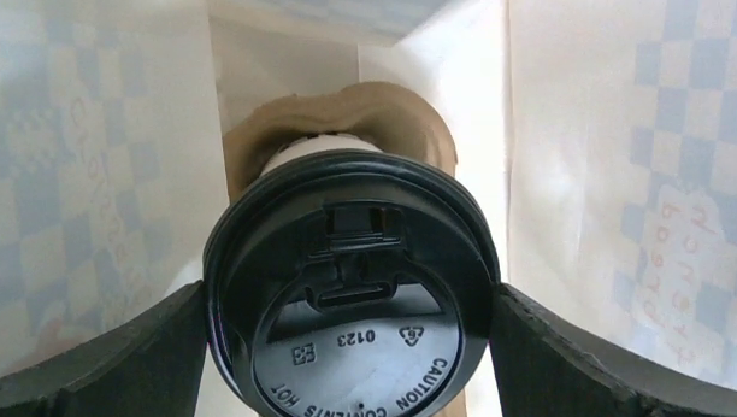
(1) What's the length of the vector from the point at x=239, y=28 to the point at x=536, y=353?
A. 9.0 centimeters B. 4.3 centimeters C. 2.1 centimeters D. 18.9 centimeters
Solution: D
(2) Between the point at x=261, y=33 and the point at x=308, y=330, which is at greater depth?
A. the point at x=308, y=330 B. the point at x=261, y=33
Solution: B
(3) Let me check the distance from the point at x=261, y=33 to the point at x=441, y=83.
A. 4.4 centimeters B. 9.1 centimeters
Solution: B
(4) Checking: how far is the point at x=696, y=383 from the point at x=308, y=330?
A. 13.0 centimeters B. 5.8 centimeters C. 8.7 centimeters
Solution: C
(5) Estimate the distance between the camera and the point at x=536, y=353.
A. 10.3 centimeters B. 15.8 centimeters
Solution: A
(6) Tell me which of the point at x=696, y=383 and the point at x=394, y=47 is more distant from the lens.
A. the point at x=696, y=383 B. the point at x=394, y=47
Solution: B
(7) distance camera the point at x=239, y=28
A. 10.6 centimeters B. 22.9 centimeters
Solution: B
